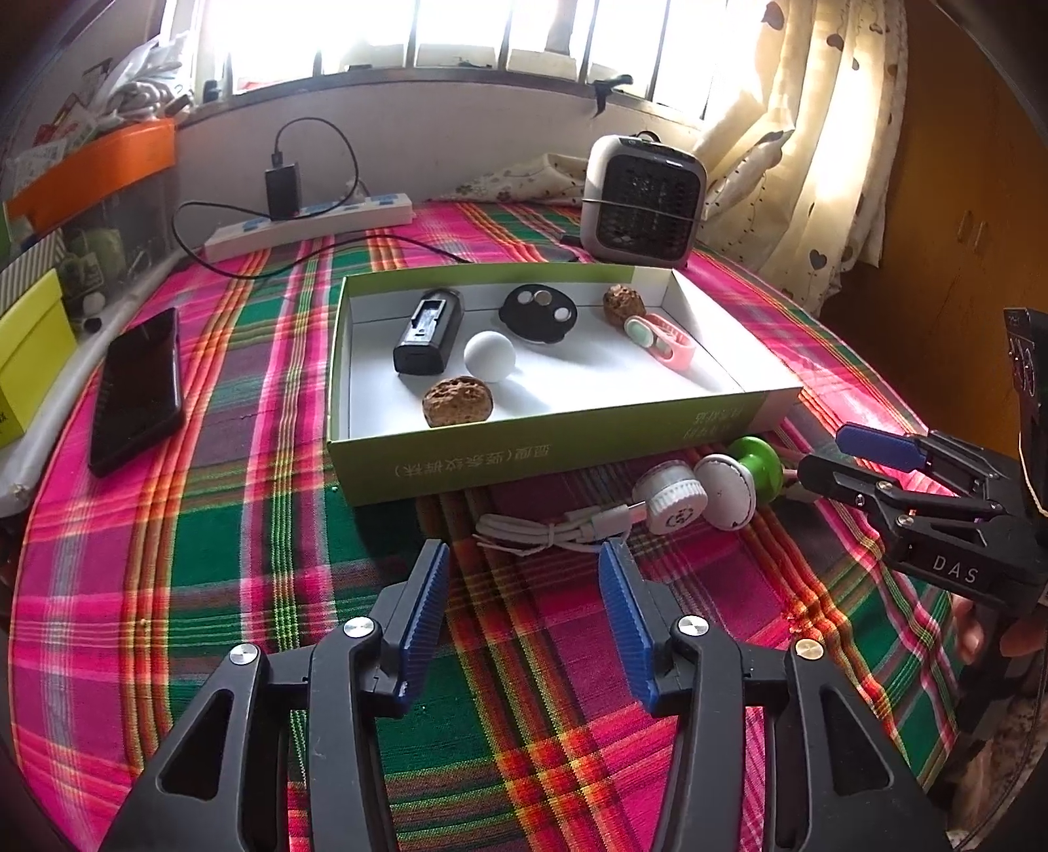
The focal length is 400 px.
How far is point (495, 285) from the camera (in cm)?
24.7
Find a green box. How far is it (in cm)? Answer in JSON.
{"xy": [459, 459], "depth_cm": 14.4}
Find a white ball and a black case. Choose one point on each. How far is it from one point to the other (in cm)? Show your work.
White ball: pixel (490, 354), depth: about 19.6 cm
Black case: pixel (430, 331), depth: about 19.8 cm
Difference across the image: about 3.4 cm
Depth difference = 19.8 - 19.6 = 0.2 cm
Distance = sqrt(difference across the image^2 + depth difference^2) = sqrt(3.4^2 + 0.2^2) = 3.4 cm
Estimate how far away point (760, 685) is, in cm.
6.0
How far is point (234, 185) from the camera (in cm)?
38.0
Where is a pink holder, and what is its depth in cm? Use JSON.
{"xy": [659, 335], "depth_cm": 23.8}
